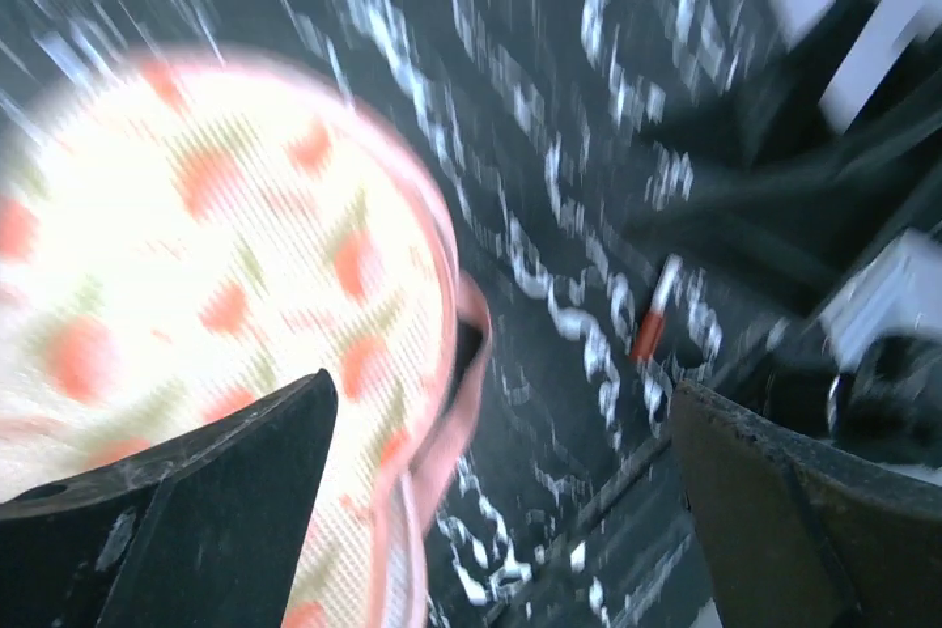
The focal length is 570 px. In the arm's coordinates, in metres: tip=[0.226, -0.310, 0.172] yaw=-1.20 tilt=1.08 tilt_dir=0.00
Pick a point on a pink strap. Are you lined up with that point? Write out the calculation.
Pink strap: at (437, 458)
Going straight down, the gripper lands at: (348, 383)
Offset right in the picture ≈ 0.059 m
Offset up in the picture ≈ -0.041 m
Picture right, in the arm's axes = (cos(yaw), sin(yaw)) = (cos(-1.20), sin(-1.20)) = (0.362, -0.932)
Picture up, in the arm's axes = (-sin(yaw), cos(yaw)) = (0.932, 0.362)
Move = offset right × picture right + offset up × picture up = 0.059 × (0.362, -0.932) + (-0.041) × (0.932, 0.362) = (-0.017, -0.070) m
Goal = tip + move = (0.226, -0.310) + (-0.017, -0.070) = (0.209, -0.380) m
Distance to move = √((-0.017)² + (-0.070)²) = 0.072 m
Lined up (within 0.02 m)? 0.072 ≥ 0.02, so no
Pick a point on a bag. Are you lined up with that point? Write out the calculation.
Bag: at (213, 255)
Going straight down, the gripper lands at: (348, 383)
Offset right in the picture ≈ -0.057 m
Offset up in the picture ≈ 0.054 m
Picture right, in the arm's axes = (cos(yaw), sin(yaw)) = (cos(-1.20), sin(-1.20)) = (0.362, -0.932)
Picture up, in the arm's axes = (-sin(yaw), cos(yaw)) = (0.932, 0.362)
Move = offset right × picture right + offset up × picture up = -0.057 × (0.362, -0.932) + 0.054 × (0.932, 0.362) = (0.030, 0.073) m
Goal = tip + move = (0.226, -0.310) + (0.030, 0.073) = (0.256, -0.237) m
Distance to move = √(0.030² + 0.073²) = 0.079 m
Lined up (within 0.02 m)? 0.079 ≥ 0.02, so no
